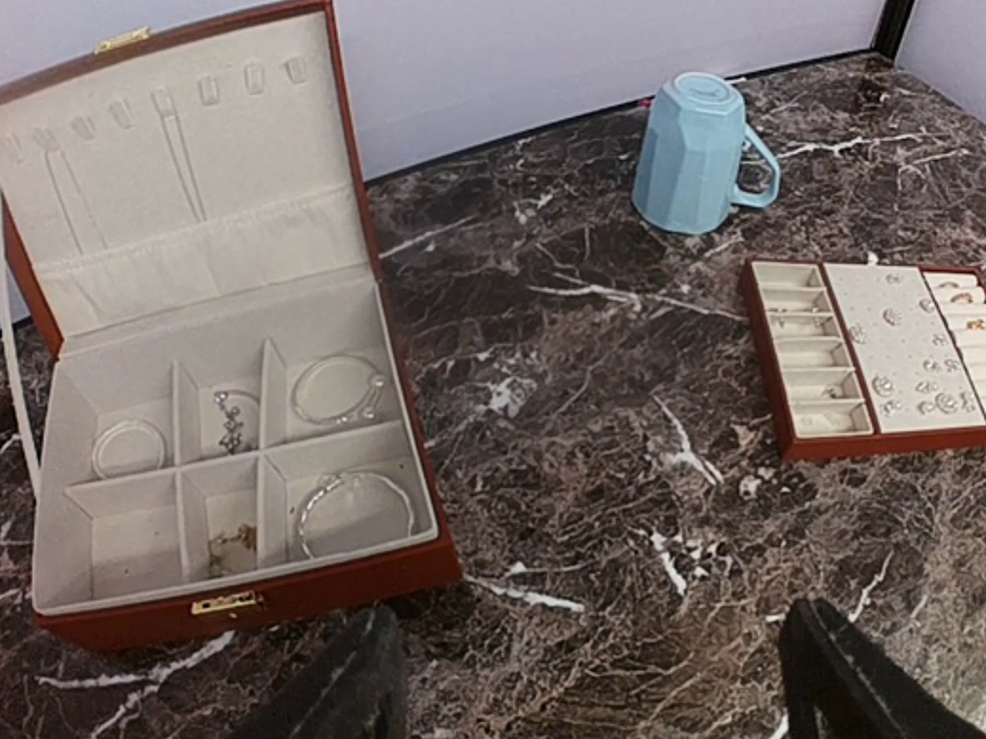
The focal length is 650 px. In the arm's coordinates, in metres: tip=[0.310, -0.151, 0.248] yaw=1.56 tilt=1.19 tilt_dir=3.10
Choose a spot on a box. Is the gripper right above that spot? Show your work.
Box: at (230, 430)
Spot straight below the gripper: below the image
Error right in the image ≈ -0.208 m
Error up in the image ≈ 0.166 m
Image right, in the arm's axes = (cos(yaw), sin(yaw)) = (cos(1.56), sin(1.56)) = (0.011, 1.000)
Image up, in the arm's axes = (-sin(yaw), cos(yaw)) = (-1.000, 0.011)
Move = error right × image right + error up × image up = -0.208 × (0.011, 1.000) + 0.166 × (-1.000, 0.011) = (-0.168, -0.206) m
Target = tip + move = (0.310, -0.151) + (-0.168, -0.206) = (0.142, -0.357) m
Length of the move = √((-0.168)² + (-0.206)²) = 0.266 m
Lined up (within 0.02 m)? 0.266 ≥ 0.02, so no
